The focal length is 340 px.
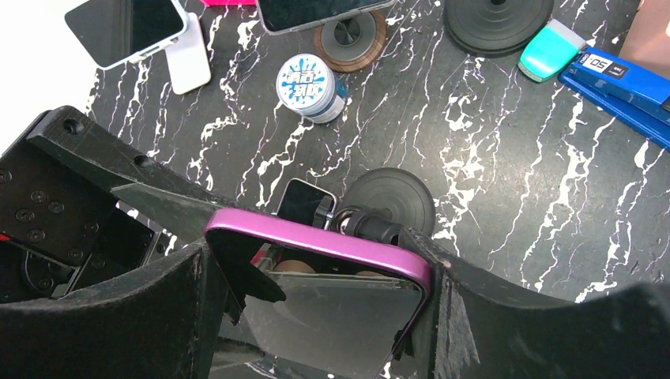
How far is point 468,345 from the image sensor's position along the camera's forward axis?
7.6 centimetres

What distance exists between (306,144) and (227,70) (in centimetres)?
16.4

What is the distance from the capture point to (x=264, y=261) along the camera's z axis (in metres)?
0.11

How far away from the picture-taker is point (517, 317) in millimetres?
56

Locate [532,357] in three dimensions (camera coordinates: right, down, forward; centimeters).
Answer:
(3.2, 2.7, 5.5)

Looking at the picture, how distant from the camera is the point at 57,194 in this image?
157mm

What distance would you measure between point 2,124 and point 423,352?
0.70 metres

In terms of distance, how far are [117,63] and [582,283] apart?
61.1 centimetres

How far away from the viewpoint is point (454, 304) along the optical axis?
85mm

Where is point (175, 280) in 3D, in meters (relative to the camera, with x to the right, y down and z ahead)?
(-0.043, 0.023, 0.091)

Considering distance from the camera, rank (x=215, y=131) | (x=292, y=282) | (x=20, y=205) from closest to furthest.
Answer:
(x=292, y=282) → (x=20, y=205) → (x=215, y=131)

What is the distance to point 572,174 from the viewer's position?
0.36 m

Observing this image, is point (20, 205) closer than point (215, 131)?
Yes

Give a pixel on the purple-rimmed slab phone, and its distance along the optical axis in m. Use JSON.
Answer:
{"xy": [324, 300], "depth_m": 0.118}

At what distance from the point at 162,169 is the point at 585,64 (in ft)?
1.26

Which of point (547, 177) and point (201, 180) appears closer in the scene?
point (547, 177)

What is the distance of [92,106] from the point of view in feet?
1.85

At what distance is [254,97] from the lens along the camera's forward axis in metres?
0.47
